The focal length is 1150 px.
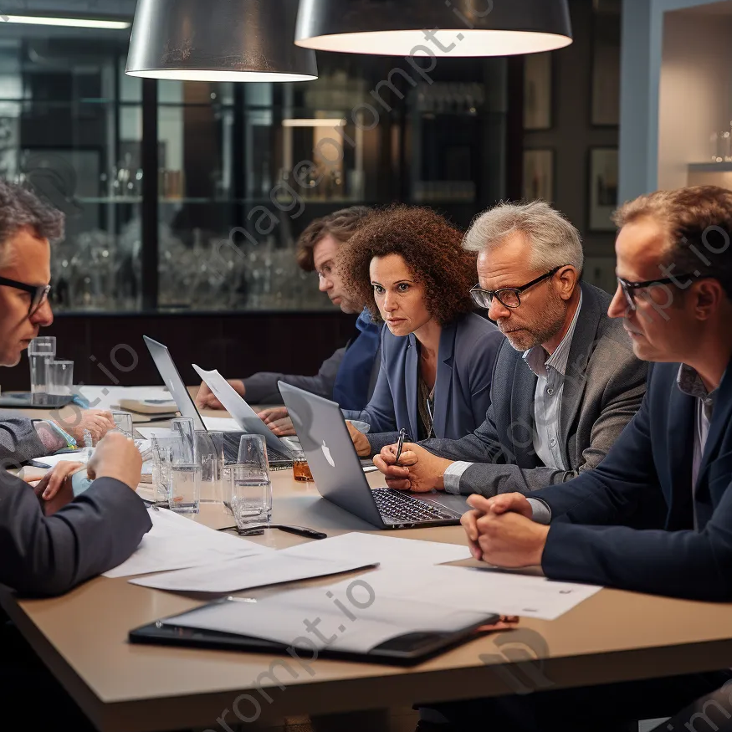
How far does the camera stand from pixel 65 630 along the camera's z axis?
1487 mm

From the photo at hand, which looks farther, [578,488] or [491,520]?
[578,488]

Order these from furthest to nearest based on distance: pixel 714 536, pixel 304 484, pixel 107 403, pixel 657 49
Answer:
pixel 657 49
pixel 107 403
pixel 304 484
pixel 714 536

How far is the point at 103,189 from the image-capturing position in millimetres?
5761

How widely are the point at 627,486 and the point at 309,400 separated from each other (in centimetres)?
61

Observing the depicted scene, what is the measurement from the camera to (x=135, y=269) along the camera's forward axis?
18.9 ft

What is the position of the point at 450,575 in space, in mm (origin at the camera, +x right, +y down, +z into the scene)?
(126, 313, 1716)

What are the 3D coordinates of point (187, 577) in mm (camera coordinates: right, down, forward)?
(-264, 314, 1712)

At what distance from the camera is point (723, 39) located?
4.93 metres

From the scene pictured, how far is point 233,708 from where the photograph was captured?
1282mm

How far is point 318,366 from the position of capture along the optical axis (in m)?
5.78

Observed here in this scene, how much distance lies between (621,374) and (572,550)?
31.4 inches

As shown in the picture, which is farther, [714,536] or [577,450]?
[577,450]

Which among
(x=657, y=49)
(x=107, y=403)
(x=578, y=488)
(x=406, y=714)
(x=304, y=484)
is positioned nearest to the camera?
(x=578, y=488)

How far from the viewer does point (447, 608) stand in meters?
1.51

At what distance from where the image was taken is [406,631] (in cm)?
142

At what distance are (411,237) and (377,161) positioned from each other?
290cm

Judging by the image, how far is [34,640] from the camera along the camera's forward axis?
1514 millimetres

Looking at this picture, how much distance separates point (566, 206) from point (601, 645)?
5434 millimetres

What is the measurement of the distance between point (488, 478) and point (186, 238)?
3804mm

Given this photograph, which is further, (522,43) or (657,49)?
(657,49)

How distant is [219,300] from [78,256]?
0.73 metres

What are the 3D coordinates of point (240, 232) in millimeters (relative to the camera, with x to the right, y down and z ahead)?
(-648, -687, 5955)
